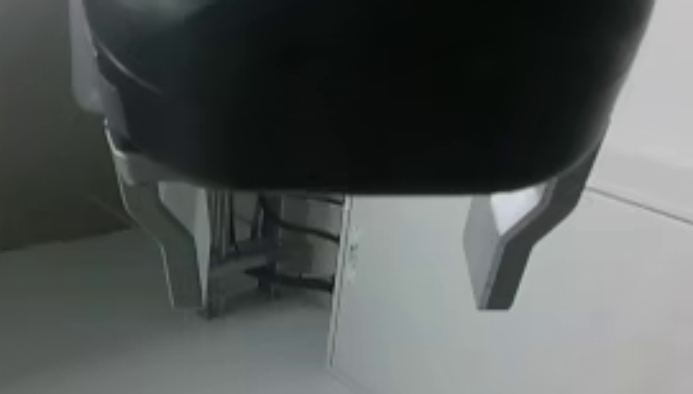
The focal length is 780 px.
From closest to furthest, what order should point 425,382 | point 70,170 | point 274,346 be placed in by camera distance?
point 425,382
point 274,346
point 70,170

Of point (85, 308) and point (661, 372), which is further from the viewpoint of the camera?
point (85, 308)

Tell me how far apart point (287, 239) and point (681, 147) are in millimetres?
1125

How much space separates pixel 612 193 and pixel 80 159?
176.9 cm

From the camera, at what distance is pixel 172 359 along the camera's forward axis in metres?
1.94

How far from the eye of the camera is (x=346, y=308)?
188.1cm

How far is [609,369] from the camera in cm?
138.5

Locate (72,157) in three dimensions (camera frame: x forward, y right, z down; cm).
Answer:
(250.1, -89.5, -13.1)

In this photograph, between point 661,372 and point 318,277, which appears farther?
point 318,277

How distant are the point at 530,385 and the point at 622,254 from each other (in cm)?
34.0

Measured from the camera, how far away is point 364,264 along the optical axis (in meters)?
1.81

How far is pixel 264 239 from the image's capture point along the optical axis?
7.322 feet

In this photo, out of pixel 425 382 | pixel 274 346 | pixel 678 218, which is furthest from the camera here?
pixel 274 346

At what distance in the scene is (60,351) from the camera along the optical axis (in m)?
1.91

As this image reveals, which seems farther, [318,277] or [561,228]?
[318,277]

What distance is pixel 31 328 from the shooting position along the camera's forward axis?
78.79 inches

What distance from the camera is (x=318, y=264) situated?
2.24m

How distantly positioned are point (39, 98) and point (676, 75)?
5.872 feet

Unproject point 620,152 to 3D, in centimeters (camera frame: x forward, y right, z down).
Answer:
(156.8, 52.7, -8.4)

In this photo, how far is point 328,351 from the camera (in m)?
1.96

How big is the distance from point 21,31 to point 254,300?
1056 millimetres

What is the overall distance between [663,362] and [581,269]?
20.0cm

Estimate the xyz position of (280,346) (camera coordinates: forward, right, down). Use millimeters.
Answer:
(2058, -178, 402)
